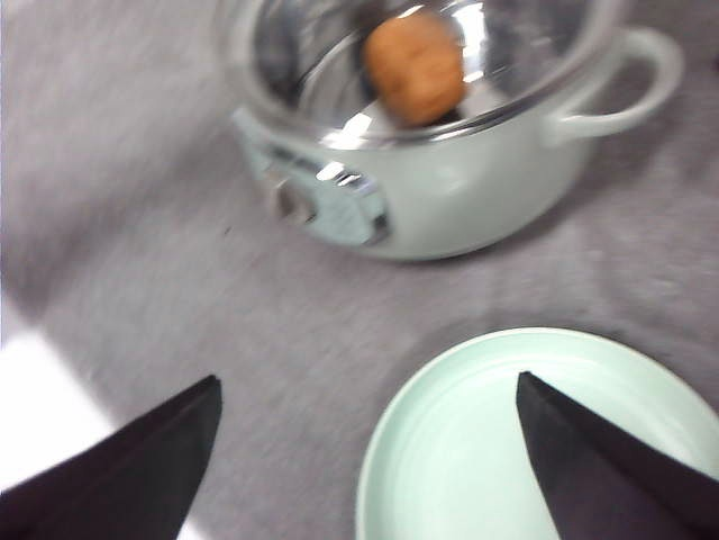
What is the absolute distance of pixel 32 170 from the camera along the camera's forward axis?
0.501 meters

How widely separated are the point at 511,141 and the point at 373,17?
0.660 ft

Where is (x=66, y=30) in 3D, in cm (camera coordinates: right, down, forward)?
(-35.7, -28.0, 60.0)

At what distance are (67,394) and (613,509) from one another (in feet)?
1.318

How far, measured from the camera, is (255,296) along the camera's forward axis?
15.14 inches

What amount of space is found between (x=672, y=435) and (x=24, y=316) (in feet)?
1.558

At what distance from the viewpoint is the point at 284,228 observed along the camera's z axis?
0.408 meters

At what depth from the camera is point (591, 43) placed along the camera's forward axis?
0.258 m

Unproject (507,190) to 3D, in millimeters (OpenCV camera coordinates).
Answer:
(78, -44, 290)

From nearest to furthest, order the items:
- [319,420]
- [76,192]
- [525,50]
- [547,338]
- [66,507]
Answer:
[66,507] → [547,338] → [319,420] → [525,50] → [76,192]

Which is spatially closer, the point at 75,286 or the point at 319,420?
the point at 319,420

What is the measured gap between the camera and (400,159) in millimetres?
257

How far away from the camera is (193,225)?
428mm

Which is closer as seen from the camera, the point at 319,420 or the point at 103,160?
the point at 319,420

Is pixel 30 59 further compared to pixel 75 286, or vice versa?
pixel 30 59

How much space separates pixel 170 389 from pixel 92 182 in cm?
23.1

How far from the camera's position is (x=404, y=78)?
0.328 metres

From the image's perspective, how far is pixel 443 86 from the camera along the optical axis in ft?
1.057

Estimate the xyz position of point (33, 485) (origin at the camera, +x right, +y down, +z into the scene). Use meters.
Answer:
(-0.048, 0.031, 0.073)

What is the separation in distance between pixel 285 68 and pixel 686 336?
0.313 meters

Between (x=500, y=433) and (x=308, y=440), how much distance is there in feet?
0.396

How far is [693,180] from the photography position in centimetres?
35.7

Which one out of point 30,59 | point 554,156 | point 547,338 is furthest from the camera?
point 30,59
